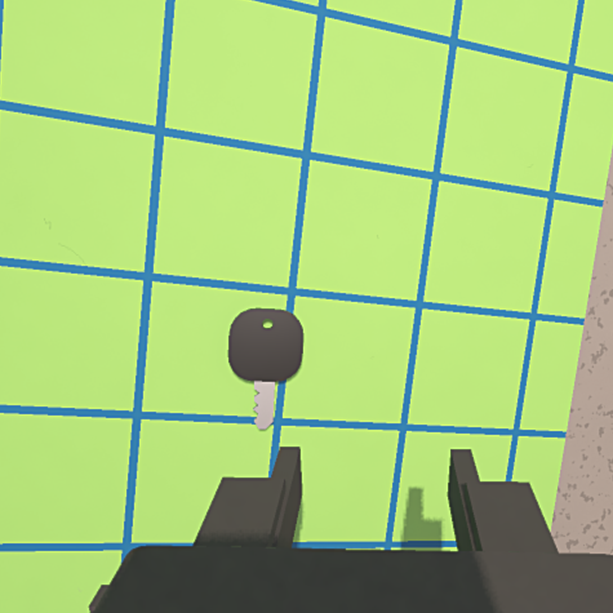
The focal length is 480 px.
1. The distance from the gripper fingertips to the key is what?
(A) 1.9 cm (B) 6.5 cm (C) 11.9 cm (D) 3.5 cm
(B) 6.5 cm
2. Which would be closer to the fingertips, the spot at pixel (347, 342) or the spot at pixel (447, 534)?
(A) the spot at pixel (447, 534) (B) the spot at pixel (347, 342)
(B) the spot at pixel (347, 342)
3. How far in the gripper's pointing direction does the spot at pixel (392, 94) lie beyond the fingertips?
(A) 8.5 cm (B) 13.5 cm
(A) 8.5 cm
4. Please report the left/right offset of the spot at pixel (392, 94) from the gripper. Answer in centimetres.
0.6 cm to the right
5. In the wrist image, what vertical offset does the spot at pixel (392, 94) have from the end effector's pointing axis?
(A) 10.7 cm up (B) 10.7 cm down
(A) 10.7 cm up
